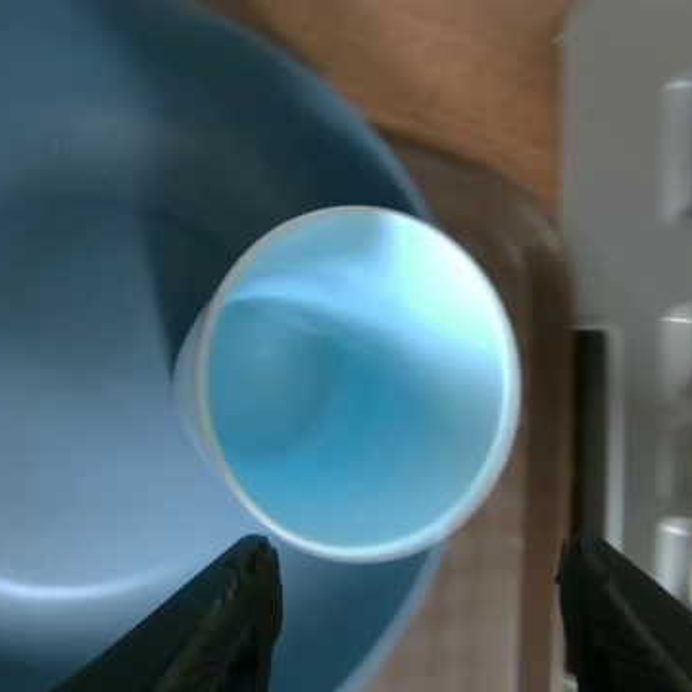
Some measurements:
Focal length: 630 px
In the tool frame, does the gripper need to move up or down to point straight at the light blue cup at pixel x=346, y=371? It's down.
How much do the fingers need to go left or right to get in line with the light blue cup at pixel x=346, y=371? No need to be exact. 0.02 m to the left, more or less.
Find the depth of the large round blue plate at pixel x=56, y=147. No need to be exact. It's 0.18 m away.
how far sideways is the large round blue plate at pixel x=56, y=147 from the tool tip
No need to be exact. 0.10 m to the left.
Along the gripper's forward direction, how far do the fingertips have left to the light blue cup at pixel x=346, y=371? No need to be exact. I'd say 0.12 m.
